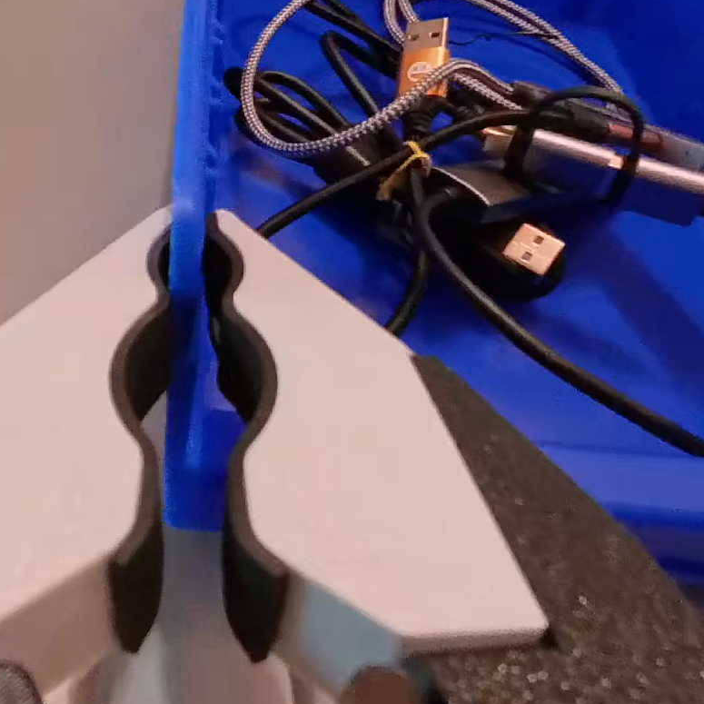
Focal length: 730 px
Query: how far past point (243,492) is point (651,187), depth-wise
Answer in a sentence.
Result: Depth difference is 155 millimeters.
Query: hey which is further back, point (510,137) or point (419,398)
Answer in a sentence.
Result: I'd go with point (510,137).
Query: In this picture, how far from the camera is point (248,570)? Answer in a sentence.
Result: I'd estimate 73 millimeters.
Query: Find the distance between point (419,398) and point (651,187). Tell me briefly.
Result: Roughly 166 millimeters.
